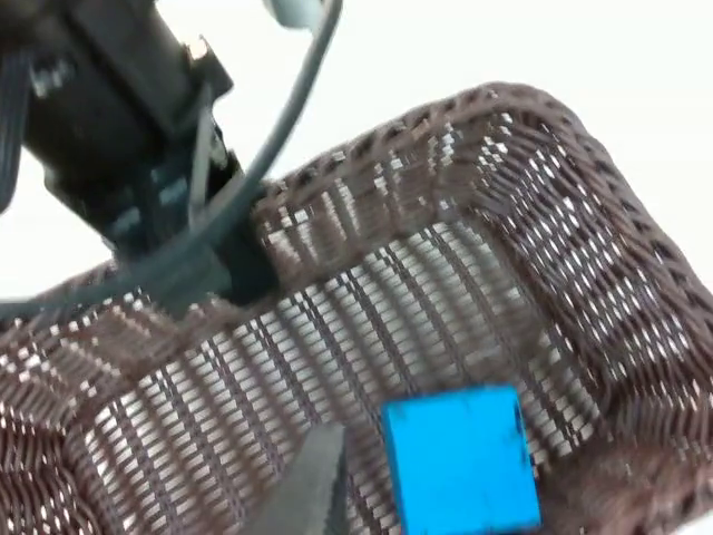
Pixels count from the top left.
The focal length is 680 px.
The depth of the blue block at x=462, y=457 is 32 cm.
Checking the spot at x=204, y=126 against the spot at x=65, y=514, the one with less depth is the spot at x=204, y=126.
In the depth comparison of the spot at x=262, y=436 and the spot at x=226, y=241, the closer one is the spot at x=226, y=241.
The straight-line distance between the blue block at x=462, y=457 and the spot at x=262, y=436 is 12 cm.
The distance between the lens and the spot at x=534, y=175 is 35 cm.
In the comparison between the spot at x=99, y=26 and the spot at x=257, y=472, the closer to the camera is the spot at x=99, y=26.
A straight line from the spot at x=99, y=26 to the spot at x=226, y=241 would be 10 cm long.
